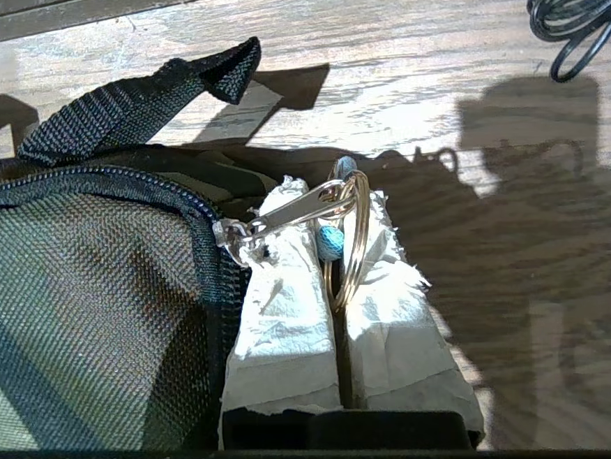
Is pixel (462, 75) at less than 50cm from the camera?
Answer:
Yes
Is pixel (518, 75) at less than 45cm from the camera?
Answer:
Yes
Is pixel (455, 13) at less than 52cm from the camera?
Answer:
Yes
